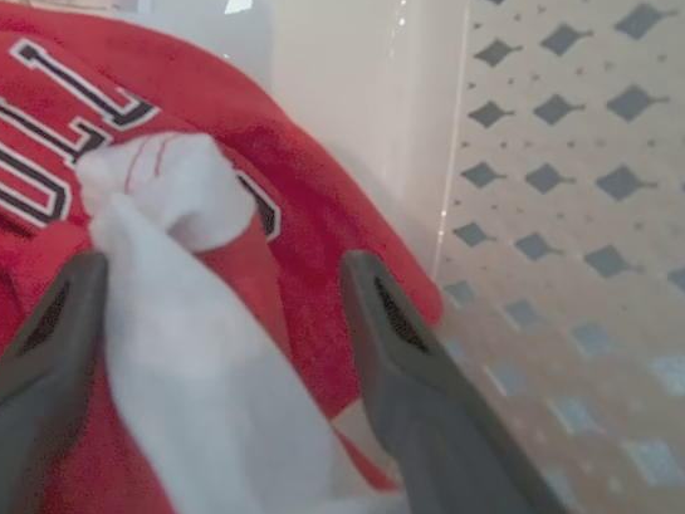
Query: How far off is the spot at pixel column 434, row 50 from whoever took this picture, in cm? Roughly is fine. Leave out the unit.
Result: 14
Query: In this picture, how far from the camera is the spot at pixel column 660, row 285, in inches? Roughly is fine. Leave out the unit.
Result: 4
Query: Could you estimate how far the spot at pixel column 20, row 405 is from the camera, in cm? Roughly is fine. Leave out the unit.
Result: 7
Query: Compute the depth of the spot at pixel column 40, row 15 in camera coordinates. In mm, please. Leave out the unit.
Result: 104
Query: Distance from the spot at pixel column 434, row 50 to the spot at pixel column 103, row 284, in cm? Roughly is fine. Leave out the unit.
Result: 9
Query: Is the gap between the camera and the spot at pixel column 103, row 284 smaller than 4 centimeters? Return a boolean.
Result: false
